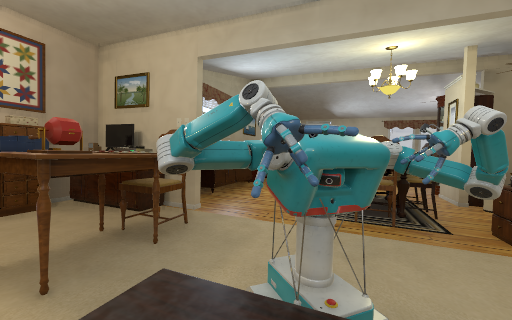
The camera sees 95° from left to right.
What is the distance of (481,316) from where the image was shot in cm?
115.9

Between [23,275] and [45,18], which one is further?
[45,18]

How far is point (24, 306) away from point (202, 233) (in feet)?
4.044

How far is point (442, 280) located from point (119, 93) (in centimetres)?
424.1

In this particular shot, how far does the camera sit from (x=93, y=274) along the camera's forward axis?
1438mm

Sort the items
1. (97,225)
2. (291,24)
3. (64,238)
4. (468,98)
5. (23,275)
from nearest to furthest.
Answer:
(23,275) → (64,238) → (97,225) → (291,24) → (468,98)

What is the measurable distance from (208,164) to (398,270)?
1.625 metres

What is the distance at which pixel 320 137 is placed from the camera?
81.7cm

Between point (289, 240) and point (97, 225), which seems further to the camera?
point (97, 225)

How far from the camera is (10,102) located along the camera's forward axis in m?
2.774

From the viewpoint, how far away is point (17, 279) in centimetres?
136.1

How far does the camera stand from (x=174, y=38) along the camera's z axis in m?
3.148

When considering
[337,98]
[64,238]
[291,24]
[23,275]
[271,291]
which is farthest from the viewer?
[337,98]

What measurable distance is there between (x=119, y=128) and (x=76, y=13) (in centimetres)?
142.5

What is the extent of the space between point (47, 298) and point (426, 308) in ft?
6.402

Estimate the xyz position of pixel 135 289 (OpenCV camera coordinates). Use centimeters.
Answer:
(-30.2, 32.4, 58.5)

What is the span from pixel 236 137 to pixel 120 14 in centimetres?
366.9

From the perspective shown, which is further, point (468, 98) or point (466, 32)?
point (468, 98)

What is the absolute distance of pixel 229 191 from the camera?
4545 millimetres

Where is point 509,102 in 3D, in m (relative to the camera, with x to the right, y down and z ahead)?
(5.098, -1.156, 4.702)

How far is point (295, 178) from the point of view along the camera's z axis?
795mm

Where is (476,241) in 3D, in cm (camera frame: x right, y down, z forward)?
(208.4, 77.0, 221.0)

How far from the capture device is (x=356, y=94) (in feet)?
23.426
